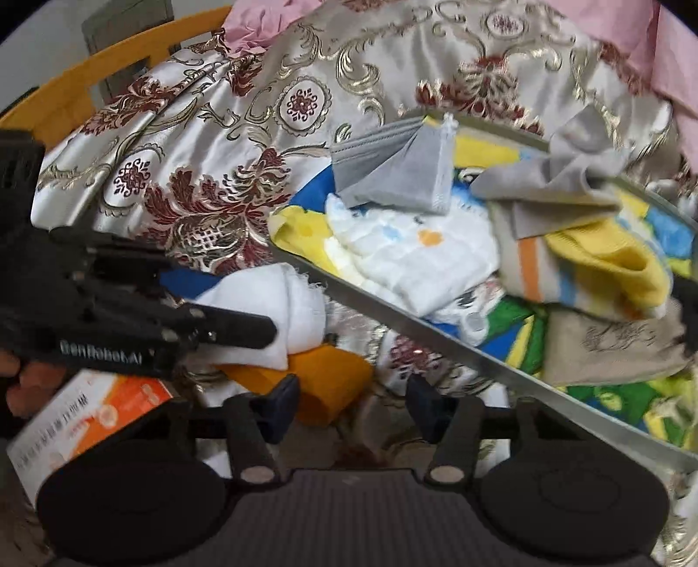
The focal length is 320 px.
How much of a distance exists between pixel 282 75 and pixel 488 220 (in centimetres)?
30.7

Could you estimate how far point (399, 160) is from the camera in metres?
0.203

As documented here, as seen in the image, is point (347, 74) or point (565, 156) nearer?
point (565, 156)

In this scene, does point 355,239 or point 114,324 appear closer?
point 114,324

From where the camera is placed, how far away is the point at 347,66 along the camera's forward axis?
0.294m

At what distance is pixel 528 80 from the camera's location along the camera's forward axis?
248 millimetres

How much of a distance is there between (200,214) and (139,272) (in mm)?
107

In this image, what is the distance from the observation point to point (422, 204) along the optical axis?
0.192 m

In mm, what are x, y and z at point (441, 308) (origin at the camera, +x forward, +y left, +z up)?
(178, -50, -3)

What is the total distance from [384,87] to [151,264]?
291mm

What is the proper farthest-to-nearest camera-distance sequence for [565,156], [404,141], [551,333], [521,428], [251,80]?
[251,80]
[404,141]
[551,333]
[565,156]
[521,428]

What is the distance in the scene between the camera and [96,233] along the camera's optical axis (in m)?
0.156

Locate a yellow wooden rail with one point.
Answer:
[109,73]

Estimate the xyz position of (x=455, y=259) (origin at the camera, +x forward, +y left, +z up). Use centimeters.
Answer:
(18.0, -5.9, 2.5)

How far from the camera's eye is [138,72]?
3.239ft

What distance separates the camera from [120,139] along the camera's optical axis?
8.59 inches

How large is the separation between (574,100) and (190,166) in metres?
0.403

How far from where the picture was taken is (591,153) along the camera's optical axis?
121mm

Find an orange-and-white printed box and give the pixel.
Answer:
(87, 418)
